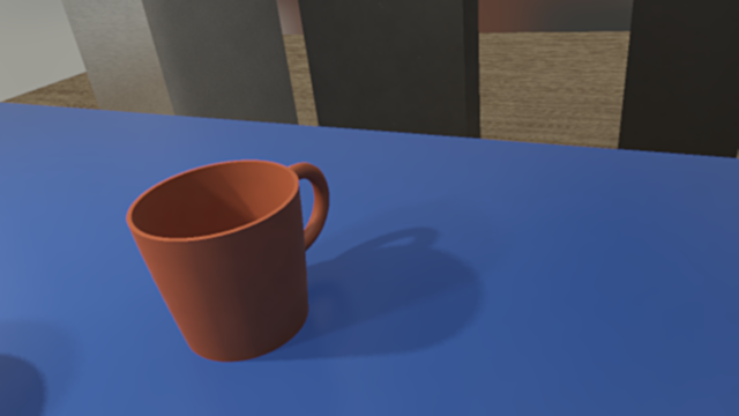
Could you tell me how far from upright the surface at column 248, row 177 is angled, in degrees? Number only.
4
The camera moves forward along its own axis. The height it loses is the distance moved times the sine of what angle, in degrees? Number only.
28
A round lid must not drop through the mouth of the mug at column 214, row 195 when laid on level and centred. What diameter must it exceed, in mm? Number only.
81
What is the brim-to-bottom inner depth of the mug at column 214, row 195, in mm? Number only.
72
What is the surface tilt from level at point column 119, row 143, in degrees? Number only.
0
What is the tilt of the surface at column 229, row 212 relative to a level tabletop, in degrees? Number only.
85
